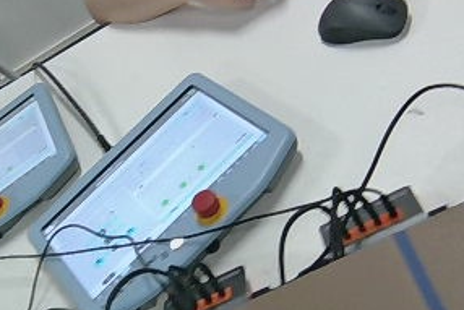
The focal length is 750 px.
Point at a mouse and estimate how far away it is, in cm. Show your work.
Location: (362, 15)
Edge pixels: (320, 18), (408, 11)
Size in the image = sqrt((408 - 320)^2 + (18 - 11)^2) = 88 px
Actual size ≈ 9.7 cm
Depth = focal length * actual size / size in the image = 750 * 9.7 / 88 = 82.7 cm
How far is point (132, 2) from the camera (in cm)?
109.2
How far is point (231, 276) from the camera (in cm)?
72.4
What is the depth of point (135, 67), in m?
1.067
